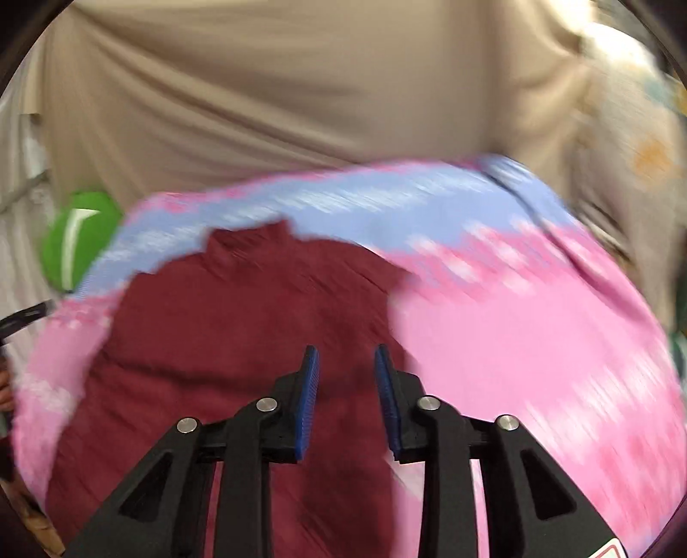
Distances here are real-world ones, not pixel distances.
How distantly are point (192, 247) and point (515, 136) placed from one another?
742 mm

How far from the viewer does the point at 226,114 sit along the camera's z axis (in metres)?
0.43

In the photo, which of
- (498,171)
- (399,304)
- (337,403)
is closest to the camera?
(337,403)

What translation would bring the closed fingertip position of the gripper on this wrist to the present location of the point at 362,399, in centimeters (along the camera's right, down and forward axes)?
(1.6, 7.4, 11.9)

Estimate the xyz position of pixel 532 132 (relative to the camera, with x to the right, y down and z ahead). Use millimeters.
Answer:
(413, -342, 400)

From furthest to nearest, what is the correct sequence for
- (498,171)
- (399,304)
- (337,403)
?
1. (498,171)
2. (399,304)
3. (337,403)

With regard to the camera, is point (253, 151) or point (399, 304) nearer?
point (399, 304)

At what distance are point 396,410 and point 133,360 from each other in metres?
0.39

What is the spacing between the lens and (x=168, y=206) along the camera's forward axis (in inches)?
22.53

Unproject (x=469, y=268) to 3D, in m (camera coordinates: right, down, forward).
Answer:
(0.183, -0.030, 0.361)

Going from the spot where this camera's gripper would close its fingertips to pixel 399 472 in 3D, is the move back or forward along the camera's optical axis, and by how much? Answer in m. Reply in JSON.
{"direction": "forward", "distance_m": 0.068}

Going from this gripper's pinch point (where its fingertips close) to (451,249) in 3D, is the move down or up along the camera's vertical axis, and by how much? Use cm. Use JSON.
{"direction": "up", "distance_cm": 9.7}

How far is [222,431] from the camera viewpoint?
0.213ft

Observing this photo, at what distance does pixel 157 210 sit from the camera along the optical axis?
56.2 cm

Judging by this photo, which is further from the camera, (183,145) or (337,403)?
(183,145)

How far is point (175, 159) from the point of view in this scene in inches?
20.39

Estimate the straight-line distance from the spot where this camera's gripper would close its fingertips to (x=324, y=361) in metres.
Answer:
0.16

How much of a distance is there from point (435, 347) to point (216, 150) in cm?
60.1

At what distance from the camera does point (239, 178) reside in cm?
58.1

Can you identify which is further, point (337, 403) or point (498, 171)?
point (498, 171)

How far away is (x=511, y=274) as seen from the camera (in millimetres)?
339

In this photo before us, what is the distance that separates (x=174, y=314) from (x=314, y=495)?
315 millimetres

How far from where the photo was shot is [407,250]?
0.40m

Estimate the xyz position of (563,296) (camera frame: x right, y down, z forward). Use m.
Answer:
(0.326, 0.013, 0.298)

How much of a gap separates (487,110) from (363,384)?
1.851 ft

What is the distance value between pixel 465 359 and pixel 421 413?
25.1 centimetres

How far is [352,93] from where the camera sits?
407 mm
